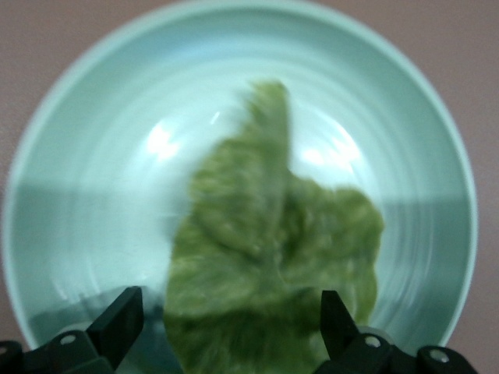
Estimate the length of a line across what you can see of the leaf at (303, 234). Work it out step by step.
Actual size ~ 10.4 cm
Opposite edges: (181, 223), (380, 241)
Size in the image = sqrt((380 - 181)**2 + (241 - 223)**2) = 200 px
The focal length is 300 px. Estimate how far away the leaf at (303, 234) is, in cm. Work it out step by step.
Distance from the camera = focal length * actual size / size in the image = 300 * 10.4 / 200 = 15.6 cm
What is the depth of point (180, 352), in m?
0.136
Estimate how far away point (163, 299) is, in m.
0.143
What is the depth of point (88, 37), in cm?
14.2
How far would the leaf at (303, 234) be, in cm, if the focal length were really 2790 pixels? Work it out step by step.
Distance from the camera = focal length * actual size / size in the image = 2790 * 10.4 / 200 = 145.1 cm
